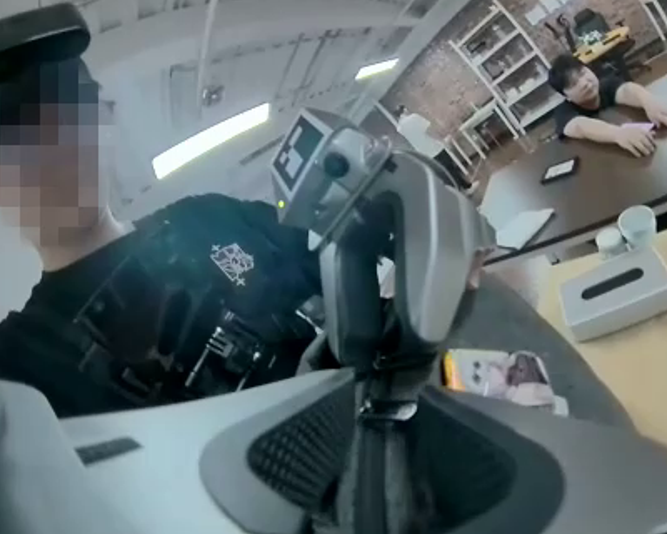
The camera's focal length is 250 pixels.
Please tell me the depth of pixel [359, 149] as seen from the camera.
Pixel [359, 149] is at a depth of 16.9 cm.
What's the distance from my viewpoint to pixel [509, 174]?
In this image, the depth of pixel [509, 174] is roughly 106.4 cm.
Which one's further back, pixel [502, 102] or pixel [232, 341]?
Of pixel [502, 102] and pixel [232, 341], the one with the larger depth is pixel [502, 102].
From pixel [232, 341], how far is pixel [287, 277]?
Pixel [232, 341] and pixel [287, 277] sit about 12.6 cm from each other.
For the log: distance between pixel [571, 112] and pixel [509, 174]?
As the crow flies, pixel [571, 112] to pixel [509, 174] is 46.6 cm.
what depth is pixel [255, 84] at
The estimated depth of pixel [255, 84] from the camera is 247.8 cm.
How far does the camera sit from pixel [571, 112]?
In this image, the depth of pixel [571, 112] is roughly 74.6 cm.
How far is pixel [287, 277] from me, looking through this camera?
Along the camera's viewing axis, pixel [287, 277] is 35.9 cm out.
